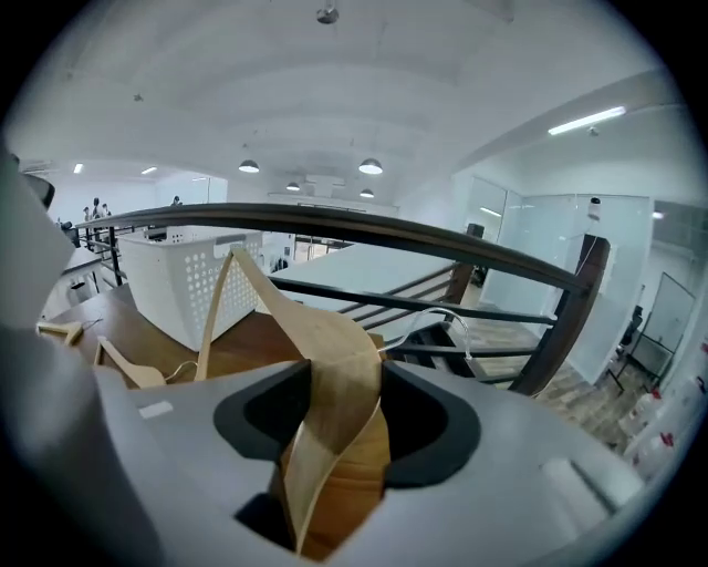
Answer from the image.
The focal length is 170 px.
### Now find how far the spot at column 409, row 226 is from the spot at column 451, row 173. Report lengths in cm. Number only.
292.2

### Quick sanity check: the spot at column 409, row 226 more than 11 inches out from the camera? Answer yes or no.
Yes.

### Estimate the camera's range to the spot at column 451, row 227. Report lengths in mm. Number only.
2628

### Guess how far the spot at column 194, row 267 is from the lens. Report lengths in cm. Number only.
21.7

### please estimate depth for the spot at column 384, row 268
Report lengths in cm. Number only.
197.2

